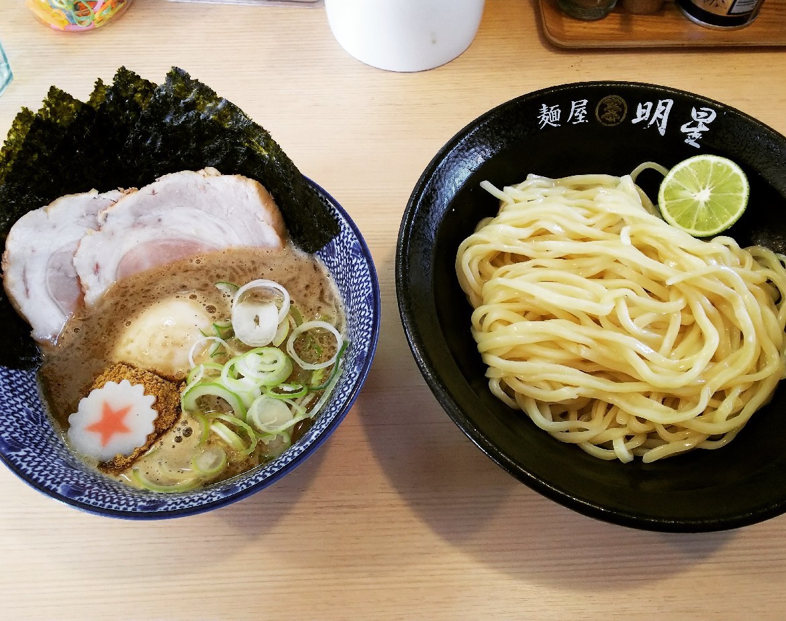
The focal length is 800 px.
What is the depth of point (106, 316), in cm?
38.9
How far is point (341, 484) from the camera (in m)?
0.370
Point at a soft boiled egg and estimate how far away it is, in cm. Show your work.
Pixel: (164, 336)
Edge pixels: (124, 361), (205, 310)
Span in pixels = sqrt((205 - 124)^2 + (361 - 310)^2) = 96 px
Real span ≈ 4.6 cm
Depth = focal length * real span / span in pixels = 800 * 4.6 / 96 = 38.3 cm
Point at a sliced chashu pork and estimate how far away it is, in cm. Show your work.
Pixel: (176, 226)
Edge pixels: (74, 257), (272, 198)
Span in pixels = sqrt((272 - 74)^2 + (257 - 198)^2) = 207 px
Real span ≈ 10.1 cm
Depth = focal length * real span / span in pixels = 800 * 10.1 / 207 = 39.0 cm
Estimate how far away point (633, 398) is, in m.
0.349
